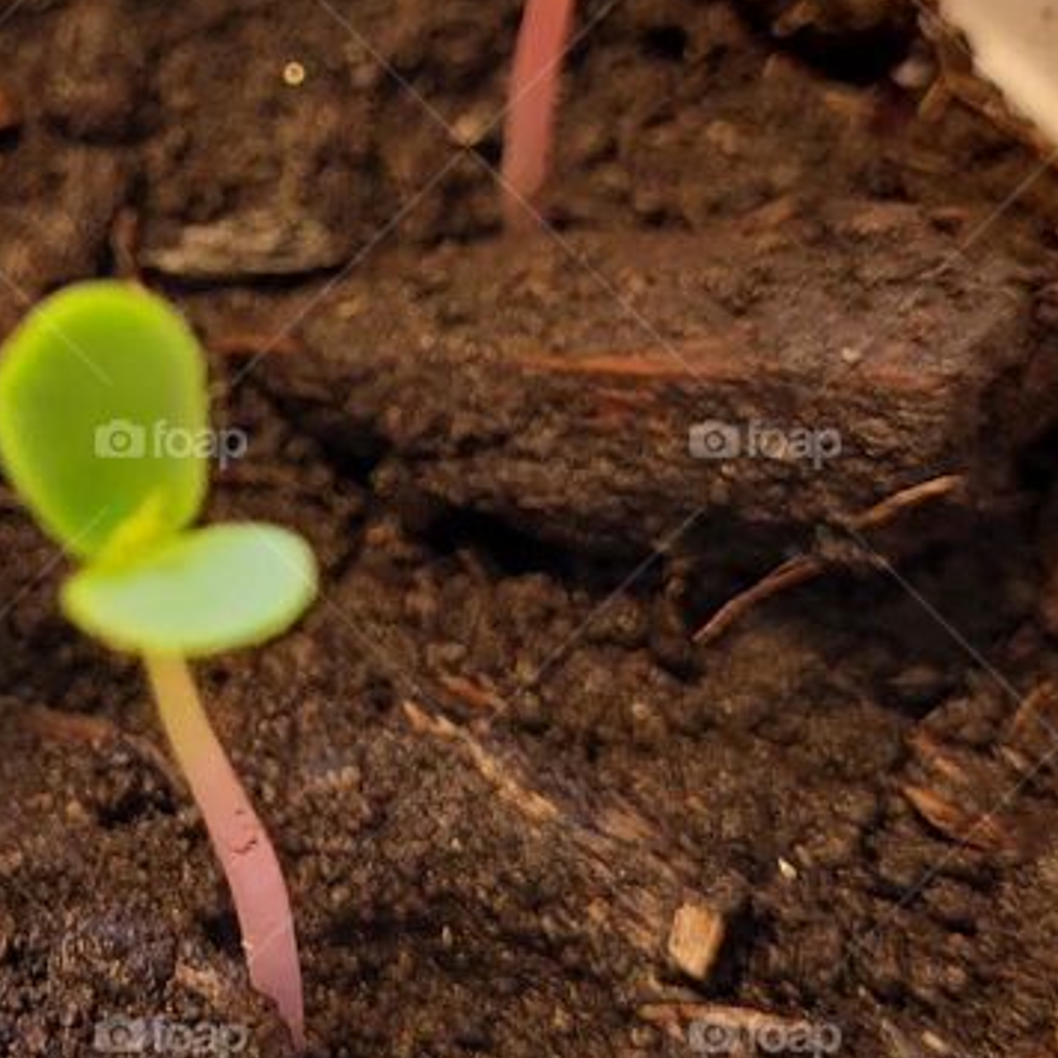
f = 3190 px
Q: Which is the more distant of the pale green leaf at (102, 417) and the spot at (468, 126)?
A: spot at (468, 126)
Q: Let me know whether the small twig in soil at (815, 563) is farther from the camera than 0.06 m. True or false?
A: true
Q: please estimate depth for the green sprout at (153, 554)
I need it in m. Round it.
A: 0.10
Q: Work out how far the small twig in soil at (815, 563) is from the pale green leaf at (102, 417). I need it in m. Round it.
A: 0.04
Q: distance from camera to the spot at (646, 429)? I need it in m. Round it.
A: 0.13
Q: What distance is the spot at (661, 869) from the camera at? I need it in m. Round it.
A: 0.12
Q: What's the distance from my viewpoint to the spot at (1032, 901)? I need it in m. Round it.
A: 0.12
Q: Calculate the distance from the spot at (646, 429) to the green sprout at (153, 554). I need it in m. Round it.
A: 0.04
